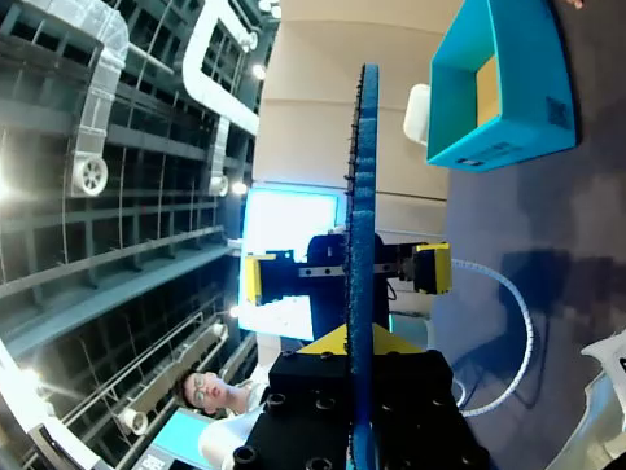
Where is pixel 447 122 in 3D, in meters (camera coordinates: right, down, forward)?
(0.331, -0.287, 0.585)

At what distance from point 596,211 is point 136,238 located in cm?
576.9

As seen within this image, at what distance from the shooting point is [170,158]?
500.2 centimetres

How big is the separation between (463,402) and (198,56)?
17.033 feet

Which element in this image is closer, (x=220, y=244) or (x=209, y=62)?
(x=209, y=62)

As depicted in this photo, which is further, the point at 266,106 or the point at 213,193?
the point at 213,193

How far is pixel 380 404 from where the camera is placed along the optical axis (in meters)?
0.07

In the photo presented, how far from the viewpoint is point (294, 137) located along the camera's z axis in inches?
76.69

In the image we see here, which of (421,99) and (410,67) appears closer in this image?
(421,99)

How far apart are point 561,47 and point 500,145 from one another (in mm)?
217

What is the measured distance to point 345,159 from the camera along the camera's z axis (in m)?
1.92

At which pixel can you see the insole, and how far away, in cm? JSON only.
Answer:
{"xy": [363, 231], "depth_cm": 8.1}

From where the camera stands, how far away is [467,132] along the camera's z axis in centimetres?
57.9

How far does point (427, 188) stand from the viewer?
6.138ft

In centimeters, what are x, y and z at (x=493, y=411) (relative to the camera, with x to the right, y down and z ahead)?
(32.6, 35.3, 36.0)

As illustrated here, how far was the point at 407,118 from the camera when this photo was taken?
1688mm

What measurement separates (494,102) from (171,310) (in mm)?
6553

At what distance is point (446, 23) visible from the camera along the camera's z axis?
1.52 meters
